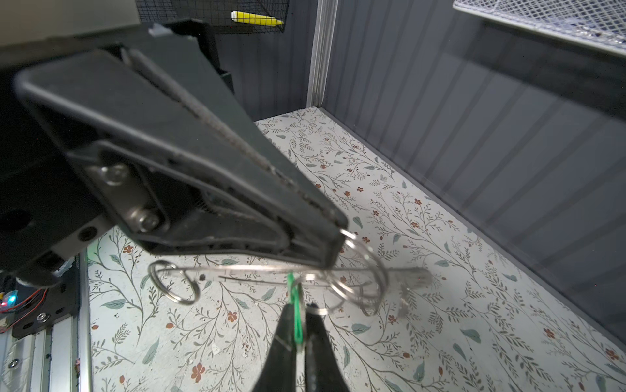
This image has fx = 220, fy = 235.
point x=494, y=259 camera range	0.462 m
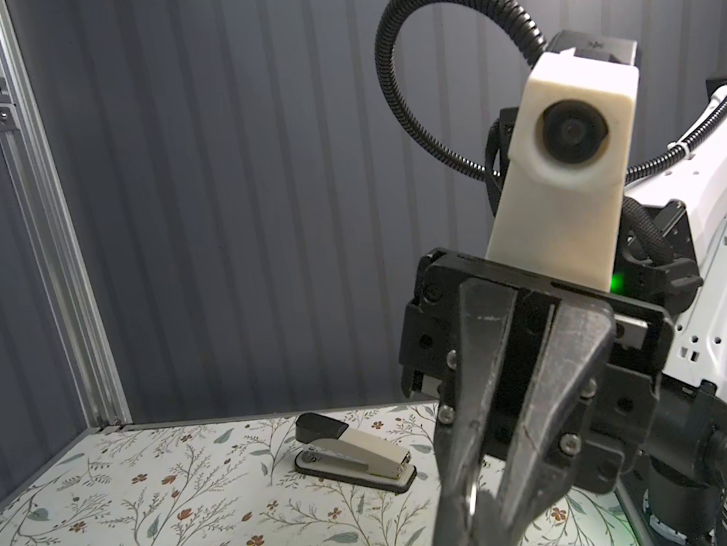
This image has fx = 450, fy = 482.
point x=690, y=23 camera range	0.526 m
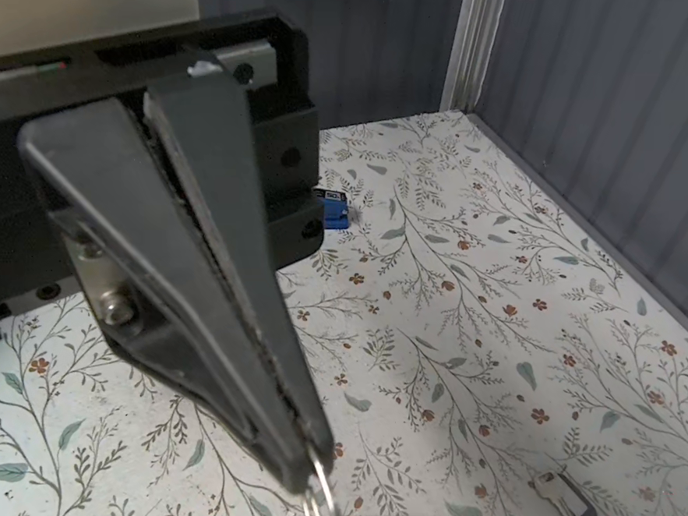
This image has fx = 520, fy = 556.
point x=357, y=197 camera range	0.698 m
